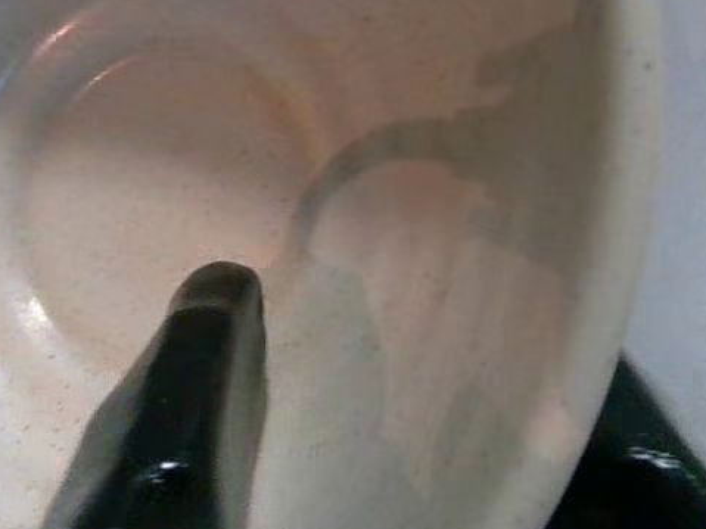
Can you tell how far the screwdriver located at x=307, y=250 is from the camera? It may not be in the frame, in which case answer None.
None
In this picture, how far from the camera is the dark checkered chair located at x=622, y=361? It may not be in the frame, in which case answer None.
None
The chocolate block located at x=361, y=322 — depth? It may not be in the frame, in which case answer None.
None
